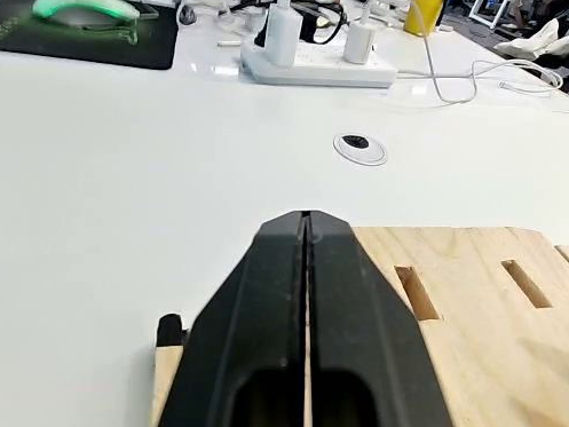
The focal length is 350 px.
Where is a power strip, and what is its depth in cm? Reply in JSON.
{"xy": [319, 65], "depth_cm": 45.9}
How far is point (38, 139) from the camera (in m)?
0.27
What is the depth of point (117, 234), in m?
0.22
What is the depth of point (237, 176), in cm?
28.7
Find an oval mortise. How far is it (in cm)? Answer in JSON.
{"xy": [526, 283], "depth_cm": 22.9}
